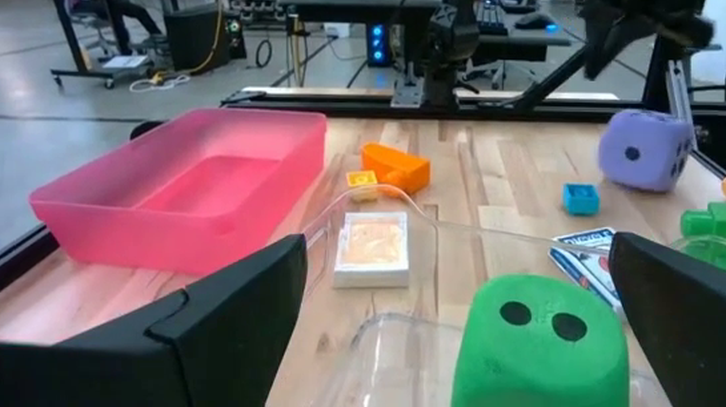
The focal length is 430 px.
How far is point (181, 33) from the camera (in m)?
4.227
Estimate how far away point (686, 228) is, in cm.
36.9
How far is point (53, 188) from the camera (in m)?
0.379
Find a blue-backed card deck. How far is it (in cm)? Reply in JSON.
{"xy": [584, 266], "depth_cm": 36.4}
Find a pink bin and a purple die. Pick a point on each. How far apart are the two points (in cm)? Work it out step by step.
Pink bin: at (136, 198), depth ~ 47.6 cm
Purple die: at (646, 140), depth ~ 50.0 cm
Difference in the image plane ~ 58.2 cm
Depth difference = 50.0 - 47.6 = 2.4 cm
Straight-line distance = sqrt(difference in the image plane**2 + depth difference**2) = sqrt(58.2**2 + 2.4**2) = 58.2 cm
